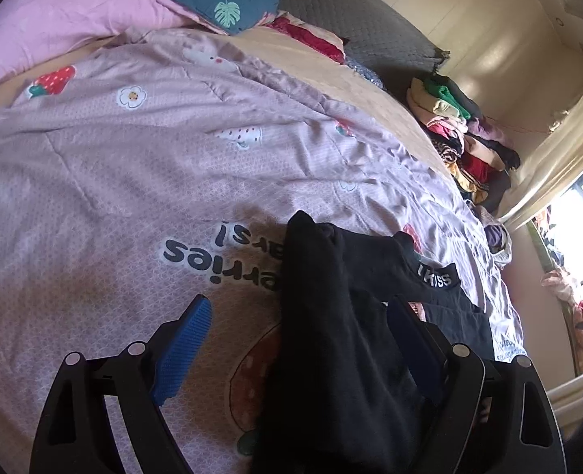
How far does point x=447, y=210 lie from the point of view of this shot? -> The camera is 21.1 in from point x=447, y=210.
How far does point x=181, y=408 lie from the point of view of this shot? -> The camera is 4.3 in from point x=181, y=408.
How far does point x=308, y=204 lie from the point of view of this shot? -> The camera is 10.3 in from point x=308, y=204.
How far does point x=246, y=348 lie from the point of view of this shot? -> The camera is 6.0 in from point x=246, y=348.
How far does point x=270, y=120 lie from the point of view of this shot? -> The camera is 12.7 in from point x=270, y=120.
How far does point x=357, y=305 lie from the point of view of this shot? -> The camera is 7.8 in from point x=357, y=305.
